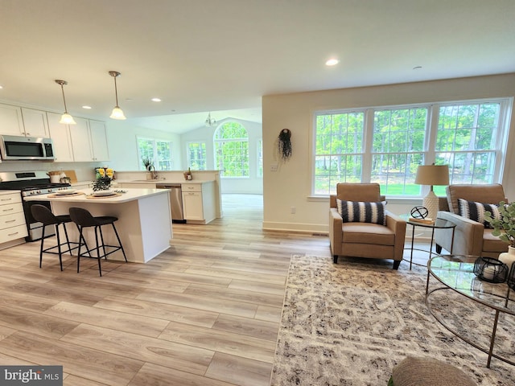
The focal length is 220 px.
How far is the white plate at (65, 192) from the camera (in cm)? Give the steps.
Opposite edges: (55, 193), (76, 190)
True size ≈ 29.3 cm
Size in the image = √((76 − 55)² + (193 − 190)²) = 21 px
Depth = focal length × true size / size in the image = 220 × 29.3 / 21 = 307.0 cm
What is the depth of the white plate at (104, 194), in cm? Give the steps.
Opposite edges: (92, 194), (116, 193)
True size ≈ 31.1 cm
Size in the image = √((116 − 92)² + (194 − 193)²) = 24 px
Depth = focal length × true size / size in the image = 220 × 31.1 / 24 = 285.1 cm
